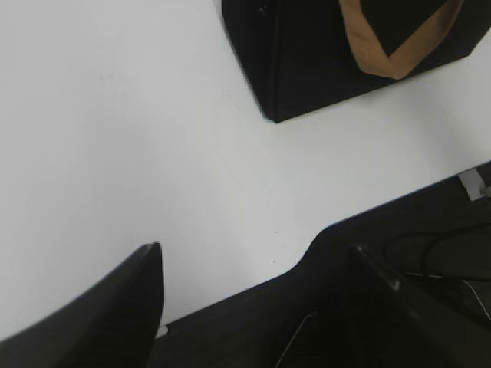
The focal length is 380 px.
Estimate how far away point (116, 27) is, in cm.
46.8
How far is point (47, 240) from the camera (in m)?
0.370
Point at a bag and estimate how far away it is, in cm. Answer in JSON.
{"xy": [307, 62], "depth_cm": 34.4}
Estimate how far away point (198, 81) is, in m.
0.440
